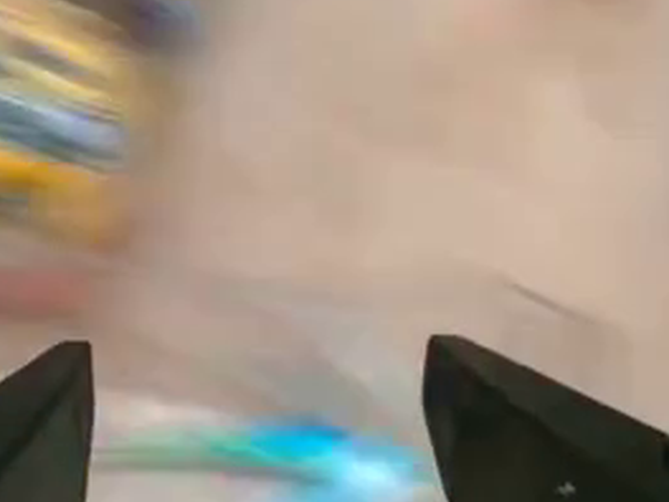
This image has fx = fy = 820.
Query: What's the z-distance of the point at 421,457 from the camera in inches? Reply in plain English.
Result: Looks like 11.2 inches.
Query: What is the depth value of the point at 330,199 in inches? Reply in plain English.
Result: Maybe 12.7 inches.
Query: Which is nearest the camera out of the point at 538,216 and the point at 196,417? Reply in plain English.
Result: The point at 196,417, it seems.
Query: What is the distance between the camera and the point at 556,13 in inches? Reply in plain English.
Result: Roughly 15.0 inches from the viewpoint.
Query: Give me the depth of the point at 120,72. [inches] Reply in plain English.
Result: It's 8.9 inches away.
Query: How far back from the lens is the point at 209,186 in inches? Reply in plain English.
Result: The camera is 12.4 inches from the point at 209,186.
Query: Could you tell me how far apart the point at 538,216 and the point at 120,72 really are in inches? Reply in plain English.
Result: Looks like 7.0 inches.
